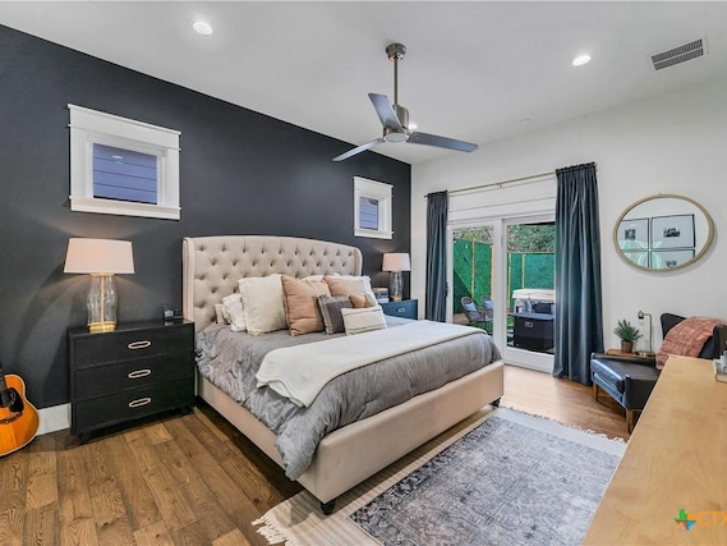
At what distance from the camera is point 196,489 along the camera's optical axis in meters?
2.04

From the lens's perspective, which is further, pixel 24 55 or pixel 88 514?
pixel 24 55

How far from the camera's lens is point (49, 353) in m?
2.72

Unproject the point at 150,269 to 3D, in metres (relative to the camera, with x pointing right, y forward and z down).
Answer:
(-1.93, 3.15, -0.04)

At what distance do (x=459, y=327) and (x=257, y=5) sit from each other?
9.29ft

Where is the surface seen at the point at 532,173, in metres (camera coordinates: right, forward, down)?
(2.13, 4.20, -1.25)

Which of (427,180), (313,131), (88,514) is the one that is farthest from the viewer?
(427,180)

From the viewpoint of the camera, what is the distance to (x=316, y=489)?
1768 millimetres

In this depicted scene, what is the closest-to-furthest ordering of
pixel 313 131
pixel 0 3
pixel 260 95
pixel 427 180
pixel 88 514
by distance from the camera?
pixel 88 514, pixel 0 3, pixel 260 95, pixel 313 131, pixel 427 180

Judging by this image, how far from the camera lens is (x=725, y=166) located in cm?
293

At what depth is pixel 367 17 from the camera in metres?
2.33

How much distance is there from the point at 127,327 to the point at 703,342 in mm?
4483

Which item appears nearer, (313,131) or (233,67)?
(233,67)

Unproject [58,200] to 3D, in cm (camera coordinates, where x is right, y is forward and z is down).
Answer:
(-238, 274, -57)

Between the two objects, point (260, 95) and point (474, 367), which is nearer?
point (474, 367)

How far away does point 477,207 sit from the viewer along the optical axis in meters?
4.75

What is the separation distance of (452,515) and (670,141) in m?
3.86

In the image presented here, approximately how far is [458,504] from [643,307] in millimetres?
2956

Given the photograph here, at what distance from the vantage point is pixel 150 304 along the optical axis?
3.15 meters

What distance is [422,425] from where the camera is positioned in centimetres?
228

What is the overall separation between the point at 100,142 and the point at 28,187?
65cm

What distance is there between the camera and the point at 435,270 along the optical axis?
520cm

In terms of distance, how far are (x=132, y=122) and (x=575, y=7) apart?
3.53 meters
